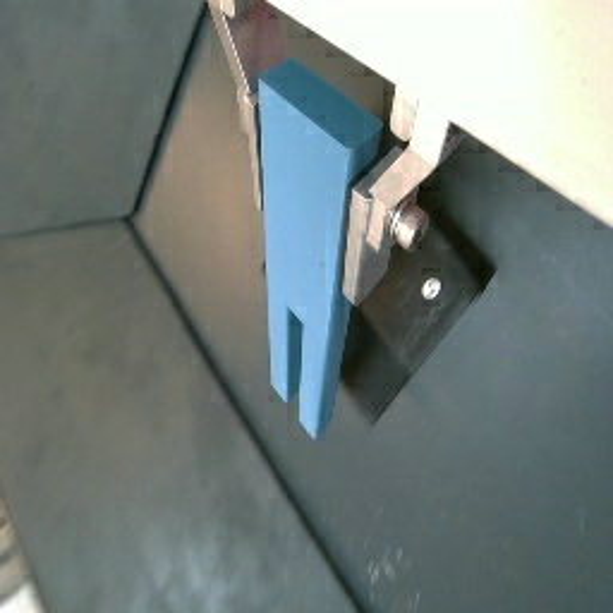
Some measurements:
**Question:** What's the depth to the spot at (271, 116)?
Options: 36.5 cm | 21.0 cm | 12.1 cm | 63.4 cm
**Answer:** 12.1 cm

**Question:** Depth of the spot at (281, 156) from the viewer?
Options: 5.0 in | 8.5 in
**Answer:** 5.0 in

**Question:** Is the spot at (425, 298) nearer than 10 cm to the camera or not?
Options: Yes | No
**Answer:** No

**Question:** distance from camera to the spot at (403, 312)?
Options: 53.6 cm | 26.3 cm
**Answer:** 26.3 cm

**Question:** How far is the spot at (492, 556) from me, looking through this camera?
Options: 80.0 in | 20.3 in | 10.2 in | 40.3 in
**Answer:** 10.2 in

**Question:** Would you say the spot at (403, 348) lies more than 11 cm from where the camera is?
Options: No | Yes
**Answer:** Yes

